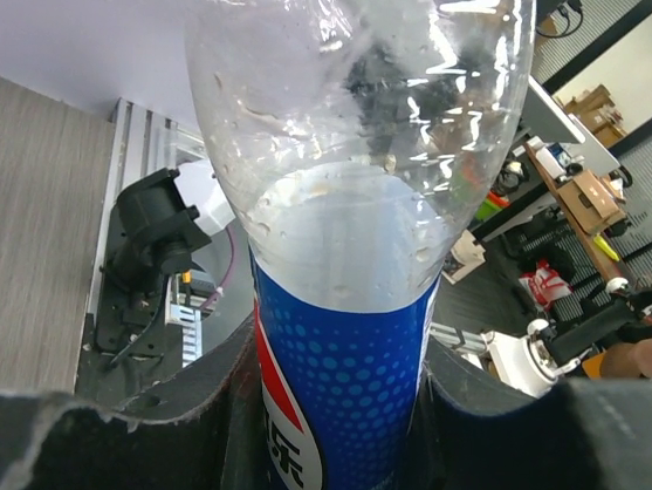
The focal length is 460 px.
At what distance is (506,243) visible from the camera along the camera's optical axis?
3854 millimetres

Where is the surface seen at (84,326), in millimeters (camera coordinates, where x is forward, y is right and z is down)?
(474, -246, 83)

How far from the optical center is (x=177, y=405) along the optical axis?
0.069 meters

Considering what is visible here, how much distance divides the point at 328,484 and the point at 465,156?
2.71 inches

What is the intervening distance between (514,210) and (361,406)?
3.292 m

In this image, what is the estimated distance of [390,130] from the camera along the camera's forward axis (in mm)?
70

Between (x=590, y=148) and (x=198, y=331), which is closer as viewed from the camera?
(x=198, y=331)

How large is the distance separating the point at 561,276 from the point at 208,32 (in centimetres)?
388.1

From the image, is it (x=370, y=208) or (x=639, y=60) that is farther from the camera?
(x=639, y=60)

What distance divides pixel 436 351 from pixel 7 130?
62.1cm

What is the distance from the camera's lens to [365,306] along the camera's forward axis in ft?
0.249

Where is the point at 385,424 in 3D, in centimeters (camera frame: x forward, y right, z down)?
(8.5, 1.1, 3.4)

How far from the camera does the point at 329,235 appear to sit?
0.073 metres

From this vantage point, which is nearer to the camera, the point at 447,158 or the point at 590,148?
the point at 447,158

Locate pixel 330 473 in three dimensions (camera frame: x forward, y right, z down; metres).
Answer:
(0.090, 0.001, 0.045)

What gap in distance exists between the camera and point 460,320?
2784mm

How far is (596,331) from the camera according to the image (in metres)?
0.872

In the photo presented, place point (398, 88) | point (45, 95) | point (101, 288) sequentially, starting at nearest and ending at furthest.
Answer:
point (398, 88), point (101, 288), point (45, 95)

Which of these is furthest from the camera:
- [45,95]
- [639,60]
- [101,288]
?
[639,60]

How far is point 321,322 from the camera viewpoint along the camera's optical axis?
78 millimetres

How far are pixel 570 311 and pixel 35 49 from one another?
3636 millimetres

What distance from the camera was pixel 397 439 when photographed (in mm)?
89

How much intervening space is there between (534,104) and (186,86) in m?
0.593
